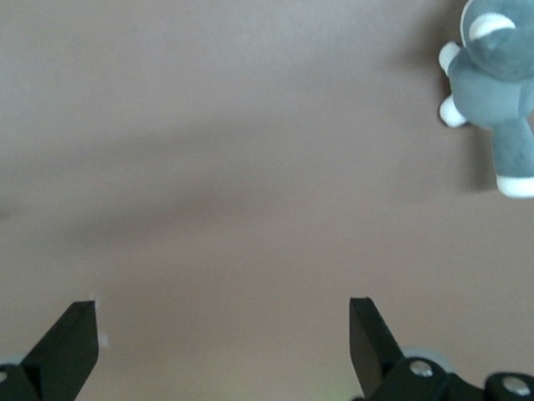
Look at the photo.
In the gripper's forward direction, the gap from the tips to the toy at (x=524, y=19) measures 278 millimetres.
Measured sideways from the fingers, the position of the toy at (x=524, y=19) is 285 millimetres to the right.
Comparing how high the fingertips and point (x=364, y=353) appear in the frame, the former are higher.
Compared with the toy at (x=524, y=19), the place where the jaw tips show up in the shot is lower.
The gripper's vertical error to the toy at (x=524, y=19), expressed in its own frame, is 158 millimetres up.
